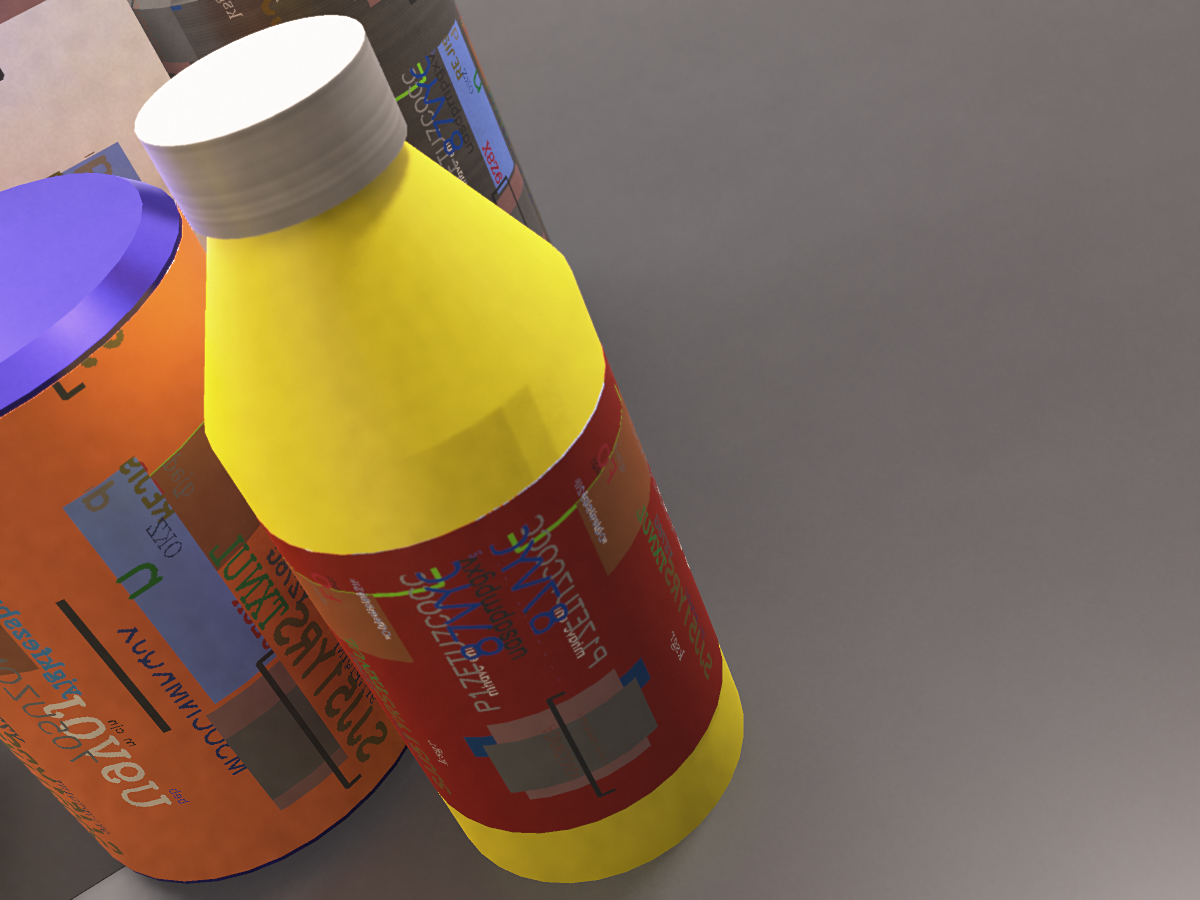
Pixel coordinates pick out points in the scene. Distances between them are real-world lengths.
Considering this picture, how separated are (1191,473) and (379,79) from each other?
0.168 metres

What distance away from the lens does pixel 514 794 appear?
0.212 m

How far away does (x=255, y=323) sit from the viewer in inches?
6.64

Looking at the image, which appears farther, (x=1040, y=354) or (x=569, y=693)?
(x=1040, y=354)

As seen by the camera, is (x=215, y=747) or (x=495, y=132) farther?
(x=495, y=132)

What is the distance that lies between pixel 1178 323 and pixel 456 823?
0.577 ft

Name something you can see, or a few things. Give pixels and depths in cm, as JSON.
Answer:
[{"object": "can", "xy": [152, 563], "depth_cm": 20.5}]

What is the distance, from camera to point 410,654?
19.2 centimetres

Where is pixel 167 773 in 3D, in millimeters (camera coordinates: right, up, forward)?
(-71, -53, 226)

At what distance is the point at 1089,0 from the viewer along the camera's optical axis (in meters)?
0.394

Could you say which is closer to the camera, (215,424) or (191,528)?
(215,424)

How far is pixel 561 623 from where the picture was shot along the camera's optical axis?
192 mm

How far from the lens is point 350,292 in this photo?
16.5cm

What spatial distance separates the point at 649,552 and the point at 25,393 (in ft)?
0.294

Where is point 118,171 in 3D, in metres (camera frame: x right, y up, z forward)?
(-0.096, 0.055, 0.272)

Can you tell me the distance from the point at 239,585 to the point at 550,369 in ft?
0.238

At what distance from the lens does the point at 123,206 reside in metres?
0.213

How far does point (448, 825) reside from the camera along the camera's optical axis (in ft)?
0.803
